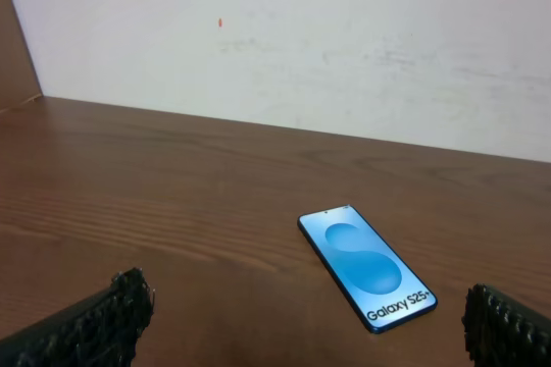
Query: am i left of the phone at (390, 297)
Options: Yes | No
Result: Yes
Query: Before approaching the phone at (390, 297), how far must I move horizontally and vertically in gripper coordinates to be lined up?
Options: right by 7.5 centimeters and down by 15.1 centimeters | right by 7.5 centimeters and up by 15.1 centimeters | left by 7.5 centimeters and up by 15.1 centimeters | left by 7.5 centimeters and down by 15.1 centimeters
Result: right by 7.5 centimeters and down by 15.1 centimeters
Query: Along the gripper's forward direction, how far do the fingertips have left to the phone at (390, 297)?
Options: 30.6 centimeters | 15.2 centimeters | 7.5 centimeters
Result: 15.2 centimeters
